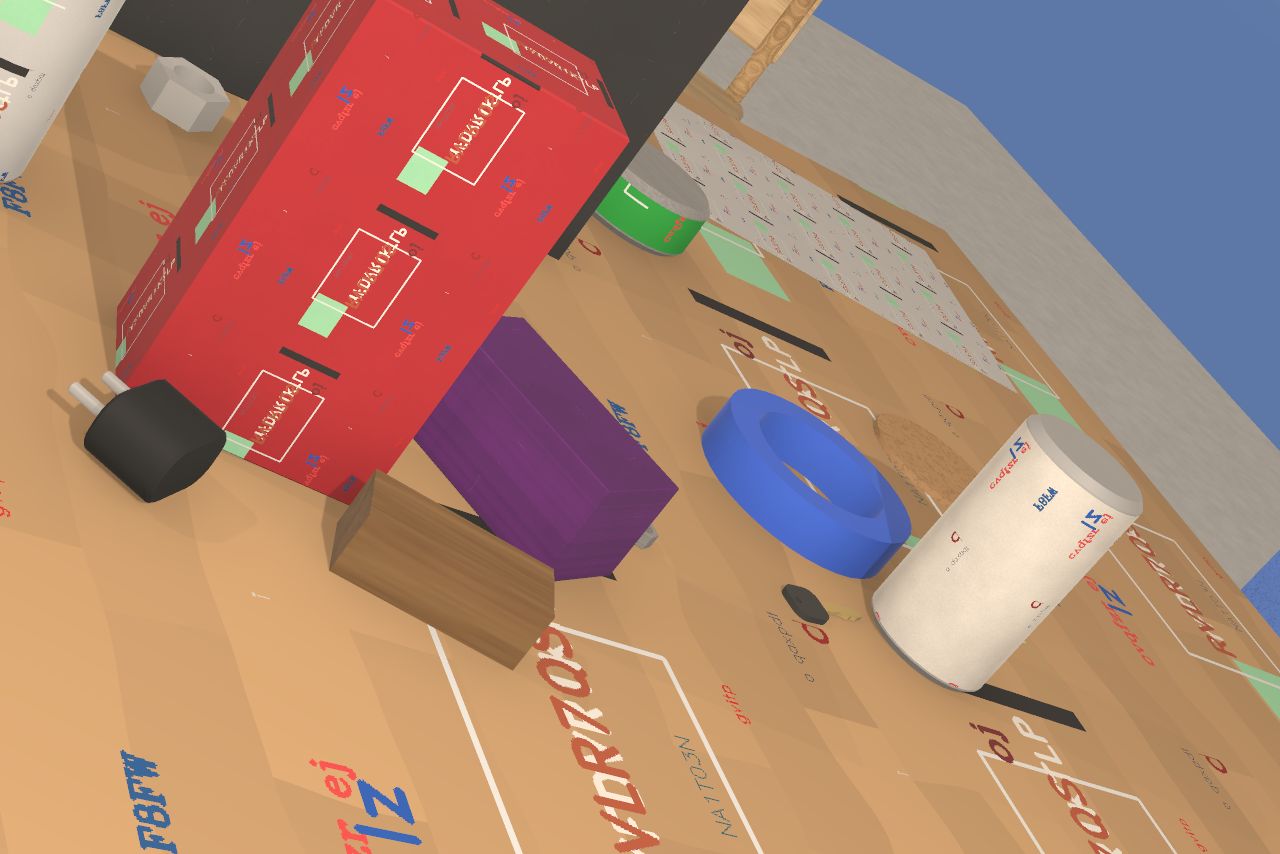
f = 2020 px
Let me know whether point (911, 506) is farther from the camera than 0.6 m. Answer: Yes
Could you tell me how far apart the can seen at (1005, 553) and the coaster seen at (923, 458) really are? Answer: Approx. 0.271 m
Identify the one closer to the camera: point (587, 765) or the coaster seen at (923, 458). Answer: Point (587, 765)
